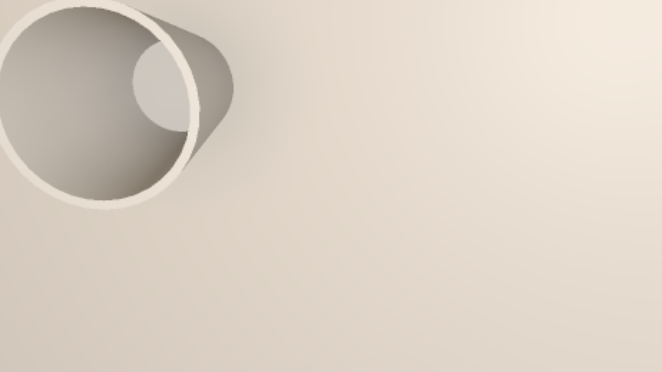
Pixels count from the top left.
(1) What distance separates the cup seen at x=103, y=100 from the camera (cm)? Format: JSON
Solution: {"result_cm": 27.7}
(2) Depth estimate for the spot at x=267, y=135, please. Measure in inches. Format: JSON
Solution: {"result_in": 12.0}
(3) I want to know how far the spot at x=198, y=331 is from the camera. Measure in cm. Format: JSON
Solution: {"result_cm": 32.9}
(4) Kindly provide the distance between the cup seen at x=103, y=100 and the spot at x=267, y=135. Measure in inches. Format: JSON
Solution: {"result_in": 2.7}
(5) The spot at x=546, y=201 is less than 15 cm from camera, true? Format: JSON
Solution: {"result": false}
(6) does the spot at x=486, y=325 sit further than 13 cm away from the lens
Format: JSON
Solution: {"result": true}
